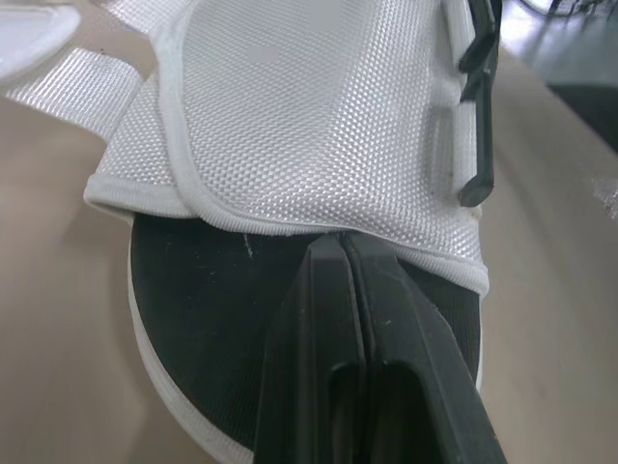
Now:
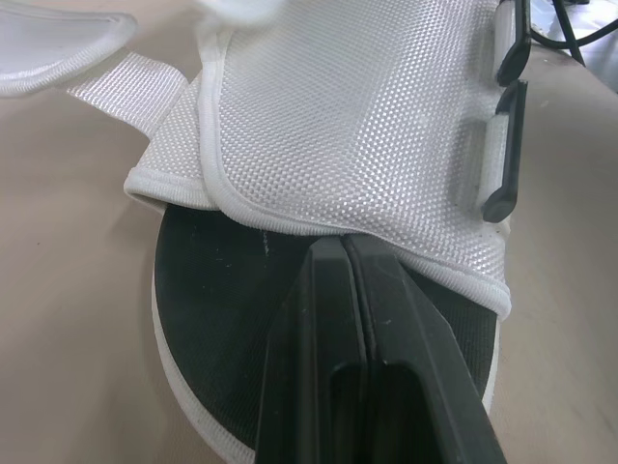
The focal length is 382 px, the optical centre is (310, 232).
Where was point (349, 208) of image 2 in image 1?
[331, 208]
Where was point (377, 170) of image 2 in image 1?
[356, 167]
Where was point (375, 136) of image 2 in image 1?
[350, 132]
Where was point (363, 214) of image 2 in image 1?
[346, 212]
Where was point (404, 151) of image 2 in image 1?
[379, 145]
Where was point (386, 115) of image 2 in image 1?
[359, 109]
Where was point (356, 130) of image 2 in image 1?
[331, 127]
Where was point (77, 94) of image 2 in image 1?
[19, 97]
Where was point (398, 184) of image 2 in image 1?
[377, 179]
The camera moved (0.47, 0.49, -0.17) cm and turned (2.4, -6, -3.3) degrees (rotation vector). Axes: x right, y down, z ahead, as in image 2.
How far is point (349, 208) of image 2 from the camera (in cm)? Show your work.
Match in image 1: (331, 208)
Lens distortion: small
With the camera's turn undone = (331, 208) rotated by (-2.4, 6, 3.3) degrees = (372, 226)
Parallax in x = 372 - 349 = 23 px
Pixels from centre = 372 - 310 = 62 px
Depth = (focal length × move right - pixels from centre × move ahead) / parallax = (382 × 0.47 - 62 × (-0.17)) / 23 = (179.54 - (-10.54)) / 23 = 190.08 / 23 = 8.3 cm
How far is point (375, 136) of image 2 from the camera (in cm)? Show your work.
Match in image 1: (350, 132)
Lens distortion: small
With the camera's turn undone = (350, 132) rotated by (-2.4, 6, 3.3) degrees = (396, 151)
Parallax in x = 396 - 375 = 21 px
Pixels from centre = 396 - 310 = 86 px
Depth = (focal length × move right - pixels from centre × move ahead) / parallax = (382 × 0.47 - 86 × (-0.17)) / 21 = (179.54 - (-14.62)) / 21 = 194.16 / 21 = 9.2 cm
